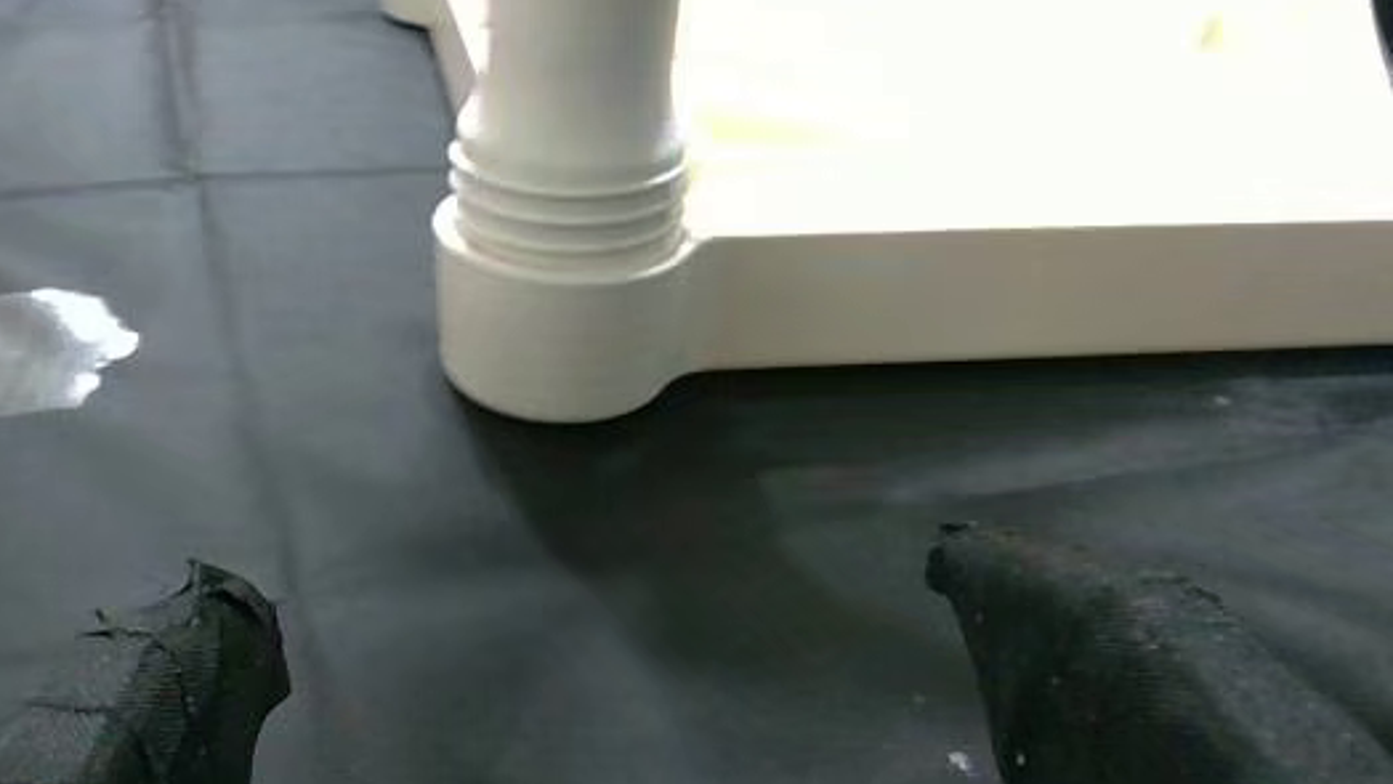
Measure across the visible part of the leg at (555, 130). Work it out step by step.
Actual size ≈ 4.1 cm
Endpoints: (461, 130), (676, 130)
Size in pixels = 676 − 461 = 215 px
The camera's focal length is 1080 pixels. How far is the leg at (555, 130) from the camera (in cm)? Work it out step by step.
Distance = focal length × actual size ÷ size in pixels = 1080 × 4.1 ÷ 215 = 20.6 cm
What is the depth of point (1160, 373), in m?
0.262
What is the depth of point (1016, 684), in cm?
9.2
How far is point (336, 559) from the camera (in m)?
0.197
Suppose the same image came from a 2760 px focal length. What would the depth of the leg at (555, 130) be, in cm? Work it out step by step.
Distance = focal length × actual size ÷ size in pixels = 2760 × 4.1 ÷ 215 = 52.6 cm
